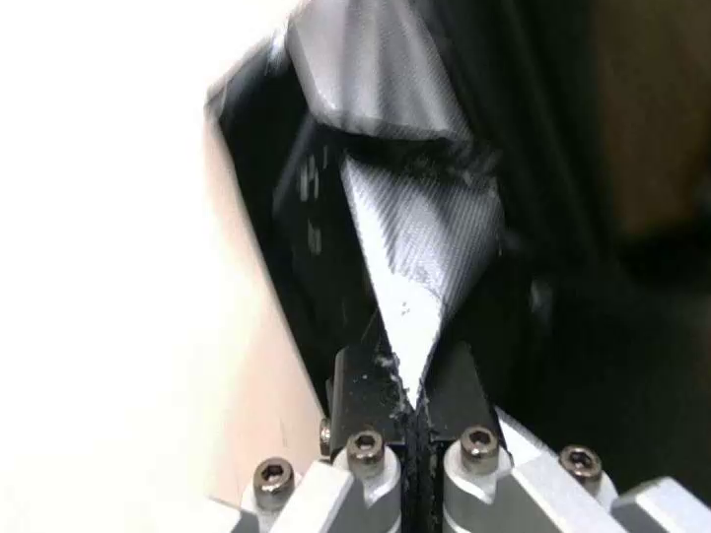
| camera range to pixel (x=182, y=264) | 30.8cm |
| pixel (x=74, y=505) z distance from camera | 30.2cm |
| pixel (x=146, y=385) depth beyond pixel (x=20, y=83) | 4.2cm |
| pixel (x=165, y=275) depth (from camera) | 30.6cm |
